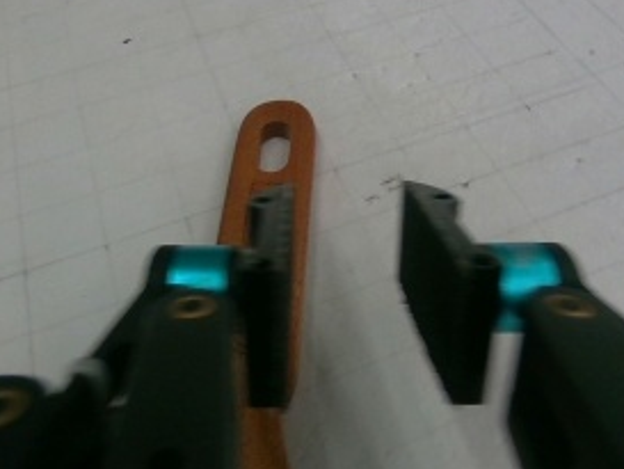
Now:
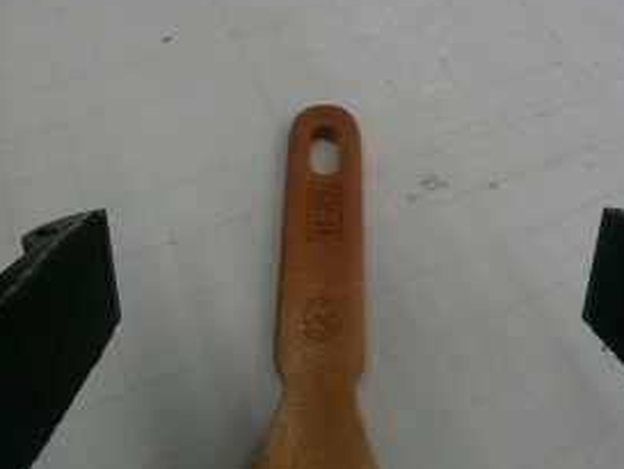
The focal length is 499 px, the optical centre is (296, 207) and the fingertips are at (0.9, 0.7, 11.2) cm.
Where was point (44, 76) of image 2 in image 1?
out of view
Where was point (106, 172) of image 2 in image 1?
[47, 174]
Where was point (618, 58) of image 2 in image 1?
[617, 46]
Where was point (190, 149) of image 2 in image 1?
[137, 150]
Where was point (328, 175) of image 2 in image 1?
[274, 172]
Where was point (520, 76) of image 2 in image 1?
[503, 68]
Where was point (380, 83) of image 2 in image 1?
[346, 78]
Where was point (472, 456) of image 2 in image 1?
out of view
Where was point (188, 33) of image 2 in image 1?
[149, 34]
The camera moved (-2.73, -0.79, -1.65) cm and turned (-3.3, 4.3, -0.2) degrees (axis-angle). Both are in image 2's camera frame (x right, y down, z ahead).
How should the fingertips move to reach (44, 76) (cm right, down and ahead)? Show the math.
Match in image 1: out of view, so can't triangulate
Depth by eye ~ 18.9 cm
Right of the camera = (x - centre x) * depth / focal length = (44 - 296) * 18.9 / 499 = -9.5 cm
Down from the camera = (y - centre y) * depth / focal length = (76 - 207) * 18.9 / 499 = -5.0 cm
Offset = (right, down, depth) - fingertips = (-9.5, -5.0, 18.9) - (0.9, 0.7, 11.2) = (-10.4, -5.7, 7.7) cm
Would closing now pinch that exact spot? no
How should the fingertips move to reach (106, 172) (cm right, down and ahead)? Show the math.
Match in image 1: (47, 174)
Lens distortion: small
Corrected for the turn = (47, 174) rotated by (3.3, -4.3, 0.2) degrees = (-3, 142)
Disparity in x = -3 - 106 = -109 px
Pixels from centre = -3 - 296 = -299 px
Depth = (focal length * move right - pixels from centre * move ahead) / disparity = (499 * (-2.73) - (-299) * (-1.65)) / (-109) = (-1362.27 - 493.35) / (-109) = -1855.62 / (-109) = 17.0 cm
Right of the camera = (x - centre x) * depth / focal length = (106 - 296) * 17.0 / 499 = -6.5 cm
Down from the camera = (y - centre y) * depth / focal length = (172 - 207) * 17.0 / 499 = -1.2 cm
Offset = (right, down, depth) - fingertips = (-6.5, -1.2, 17.0) - (0.9, 0.7, 11.2) = (-7.4, -1.9, 5.8) cm
Would closing now pinch that exact spot? no
